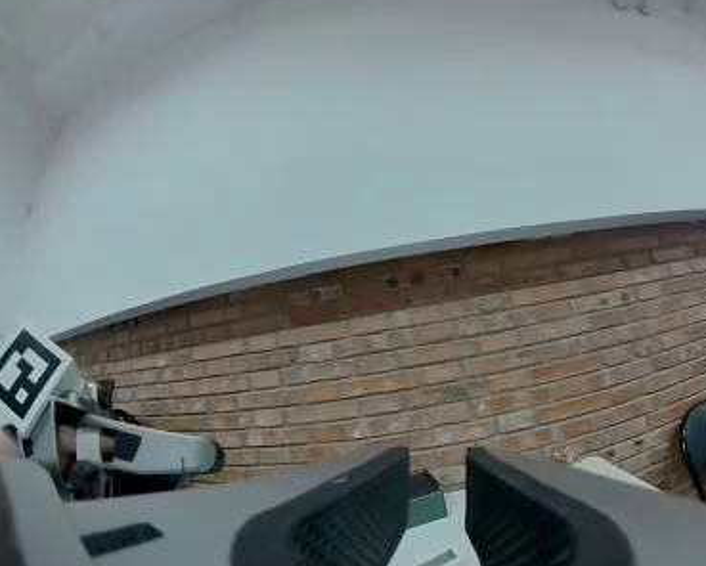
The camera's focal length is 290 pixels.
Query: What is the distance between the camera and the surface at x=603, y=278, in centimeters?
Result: roughly 68.1cm
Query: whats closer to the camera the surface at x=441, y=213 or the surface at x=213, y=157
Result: the surface at x=441, y=213
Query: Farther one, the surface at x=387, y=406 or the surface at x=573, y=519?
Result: the surface at x=387, y=406
